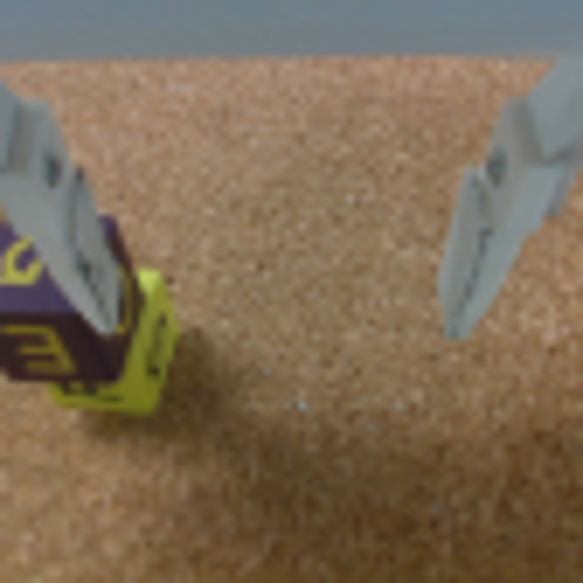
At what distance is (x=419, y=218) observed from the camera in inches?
11.70

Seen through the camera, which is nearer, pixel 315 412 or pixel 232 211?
pixel 315 412

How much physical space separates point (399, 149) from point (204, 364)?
137mm

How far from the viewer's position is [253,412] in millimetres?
243

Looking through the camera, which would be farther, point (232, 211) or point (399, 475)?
point (232, 211)

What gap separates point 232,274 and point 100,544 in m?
0.110

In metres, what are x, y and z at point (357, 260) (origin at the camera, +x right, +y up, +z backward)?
(0.023, 0.013, -0.284)

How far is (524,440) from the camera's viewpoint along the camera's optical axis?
9.09 inches

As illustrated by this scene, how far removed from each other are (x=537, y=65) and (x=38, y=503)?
0.294m

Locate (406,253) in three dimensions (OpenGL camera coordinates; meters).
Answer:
(0.042, 0.015, -0.285)

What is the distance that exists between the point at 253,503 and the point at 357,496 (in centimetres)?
3.2

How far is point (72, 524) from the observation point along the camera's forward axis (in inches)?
8.71

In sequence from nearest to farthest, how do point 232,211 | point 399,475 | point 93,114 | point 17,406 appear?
1. point 399,475
2. point 17,406
3. point 232,211
4. point 93,114

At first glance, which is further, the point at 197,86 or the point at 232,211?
the point at 197,86

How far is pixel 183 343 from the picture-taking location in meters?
0.263

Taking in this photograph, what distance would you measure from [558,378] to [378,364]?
0.060 metres

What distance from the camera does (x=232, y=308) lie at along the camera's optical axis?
27.2cm

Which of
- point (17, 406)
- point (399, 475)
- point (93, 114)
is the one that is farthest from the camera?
point (93, 114)

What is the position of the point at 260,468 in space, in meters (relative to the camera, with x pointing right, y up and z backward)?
(-0.012, -0.055, -0.230)

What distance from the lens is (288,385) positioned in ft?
0.817

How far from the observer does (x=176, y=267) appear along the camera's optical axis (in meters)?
0.287

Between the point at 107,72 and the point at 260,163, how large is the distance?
110mm

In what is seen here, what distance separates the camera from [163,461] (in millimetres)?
233
